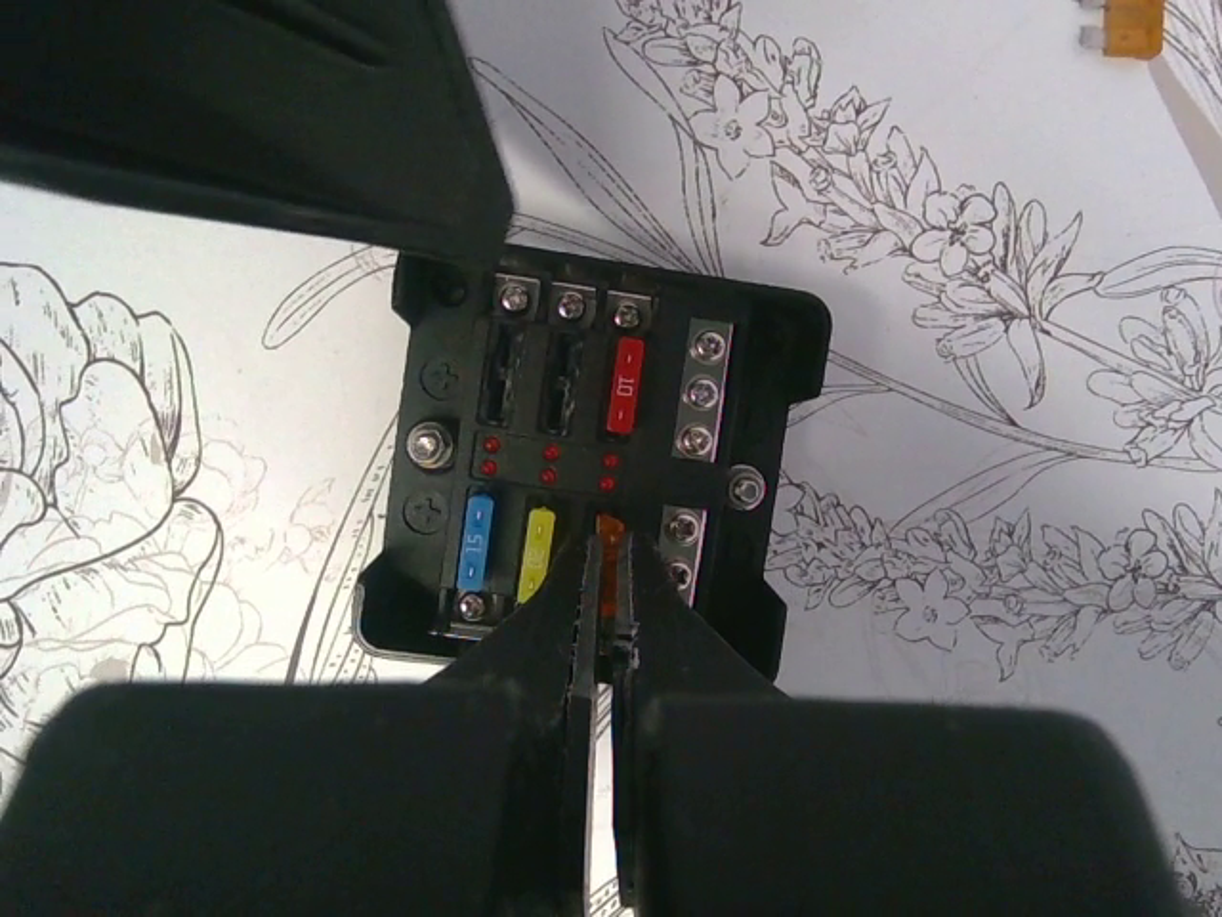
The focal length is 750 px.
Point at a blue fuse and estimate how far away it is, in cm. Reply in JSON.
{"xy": [478, 526], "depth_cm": 15.4}
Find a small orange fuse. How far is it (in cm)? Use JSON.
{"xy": [1131, 33], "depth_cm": 18.5}
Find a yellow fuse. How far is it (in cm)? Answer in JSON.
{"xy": [541, 524], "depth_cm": 15.4}
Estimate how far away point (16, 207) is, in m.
0.17
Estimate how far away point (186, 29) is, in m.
0.08
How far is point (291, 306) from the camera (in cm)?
17.7
